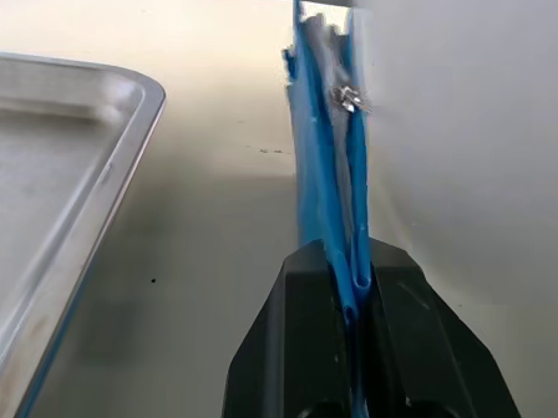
Comparing how far the point at (10, 315) and the beige table seen at (206, 192) are from the camera, the nearer is the point at (10, 315).
The distance between the lens and the blue pack seen at (324, 151) is 9.7 centimeters.
The estimated distance from the beige table seen at (206, 192) to the blue pack seen at (324, 151) is 14.1 centimeters.
distance from the point at (42, 117) to the point at (302, 281) is roughly 26.2 centimeters
The camera is separated from the point at (6, 67) by 27.9 centimeters.
Measured from the camera, the point at (42, 117) is 28.4 centimeters away.
